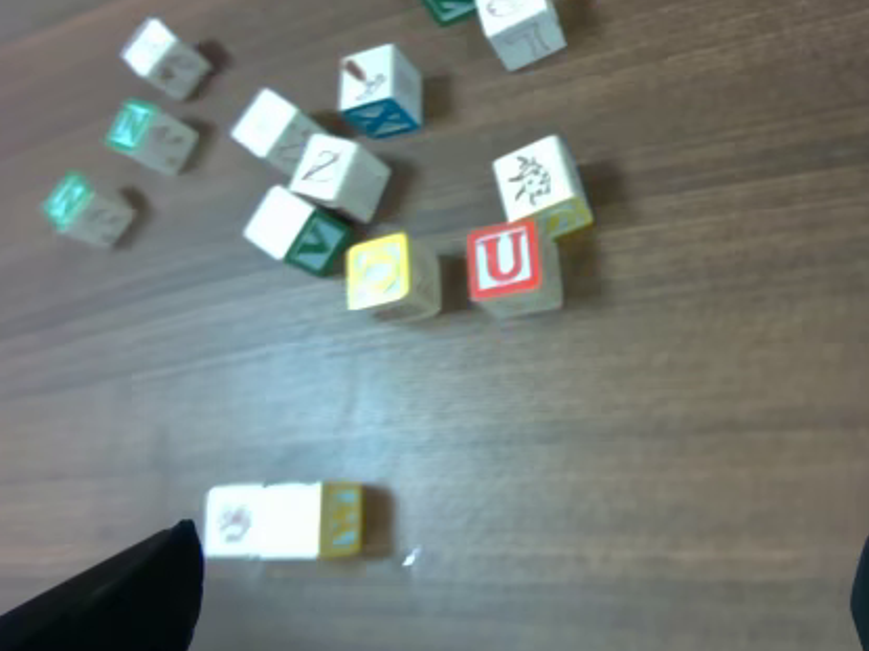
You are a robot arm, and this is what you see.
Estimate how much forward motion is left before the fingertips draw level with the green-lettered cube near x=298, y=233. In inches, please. 9.1 in from the fingertips.
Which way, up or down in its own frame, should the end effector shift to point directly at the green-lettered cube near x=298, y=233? The gripper should go down.
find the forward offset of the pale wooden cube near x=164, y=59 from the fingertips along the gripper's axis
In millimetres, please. 346 mm more.
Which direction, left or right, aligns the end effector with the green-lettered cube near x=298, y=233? Confirmed: left.
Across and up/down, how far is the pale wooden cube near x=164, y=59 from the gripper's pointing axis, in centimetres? Move 21.4 cm left and 4.5 cm up.
